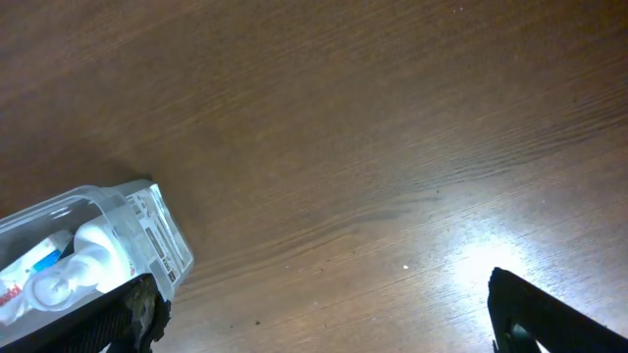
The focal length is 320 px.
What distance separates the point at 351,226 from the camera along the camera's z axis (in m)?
0.35

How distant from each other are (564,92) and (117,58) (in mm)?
453

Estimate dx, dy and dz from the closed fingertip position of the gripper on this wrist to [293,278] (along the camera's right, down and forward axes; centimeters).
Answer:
(-1.9, 8.2, 26.5)

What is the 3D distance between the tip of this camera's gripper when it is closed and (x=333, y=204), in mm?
249

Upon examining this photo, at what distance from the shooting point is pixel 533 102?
1.052 feet

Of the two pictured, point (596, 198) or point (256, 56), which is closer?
point (256, 56)

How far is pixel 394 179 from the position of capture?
0.34 metres

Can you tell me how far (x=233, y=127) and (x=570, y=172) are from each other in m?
0.36

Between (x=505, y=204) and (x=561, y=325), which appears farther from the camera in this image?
(x=505, y=204)

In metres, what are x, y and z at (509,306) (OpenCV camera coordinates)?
(0.052, 0.035, 0.083)

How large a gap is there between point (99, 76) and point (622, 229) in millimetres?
578

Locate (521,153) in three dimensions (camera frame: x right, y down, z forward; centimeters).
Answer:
(22.0, -2.3, 33.0)

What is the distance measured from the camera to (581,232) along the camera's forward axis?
13.59 inches

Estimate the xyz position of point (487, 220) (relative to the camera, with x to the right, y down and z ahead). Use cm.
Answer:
(19.1, 4.9, 34.4)

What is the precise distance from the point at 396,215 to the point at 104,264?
27.4 centimetres

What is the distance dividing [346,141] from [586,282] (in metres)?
0.32

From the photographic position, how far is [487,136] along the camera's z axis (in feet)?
1.07

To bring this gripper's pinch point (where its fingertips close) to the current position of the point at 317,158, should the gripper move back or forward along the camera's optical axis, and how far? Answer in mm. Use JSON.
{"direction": "forward", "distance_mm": 239}

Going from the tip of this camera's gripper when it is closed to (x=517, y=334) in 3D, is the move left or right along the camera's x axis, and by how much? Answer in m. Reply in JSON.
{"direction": "right", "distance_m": 0.053}

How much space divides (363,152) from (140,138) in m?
0.23

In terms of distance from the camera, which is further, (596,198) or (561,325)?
(596,198)

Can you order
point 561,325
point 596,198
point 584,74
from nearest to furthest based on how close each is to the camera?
1. point 561,325
2. point 584,74
3. point 596,198

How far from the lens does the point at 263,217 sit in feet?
1.14

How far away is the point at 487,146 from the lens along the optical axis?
329 mm

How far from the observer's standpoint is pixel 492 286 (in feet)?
0.30

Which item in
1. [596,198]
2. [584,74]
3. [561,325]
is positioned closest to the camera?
[561,325]

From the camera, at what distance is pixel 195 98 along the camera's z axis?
1.063 ft
